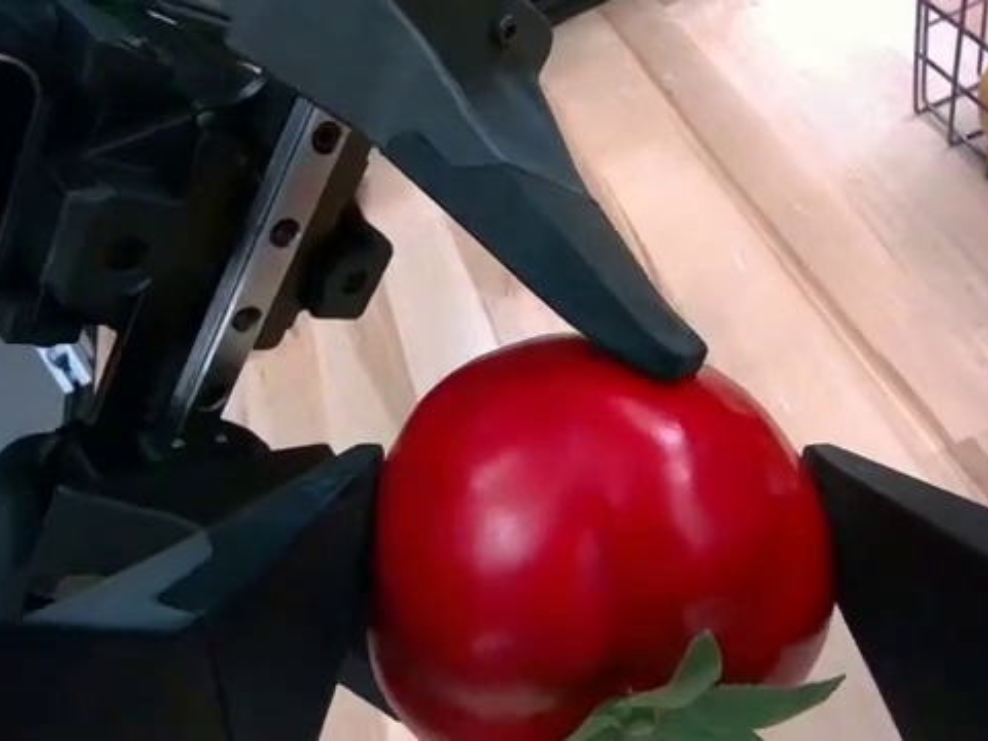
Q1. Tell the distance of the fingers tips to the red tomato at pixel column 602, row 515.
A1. about 3 cm

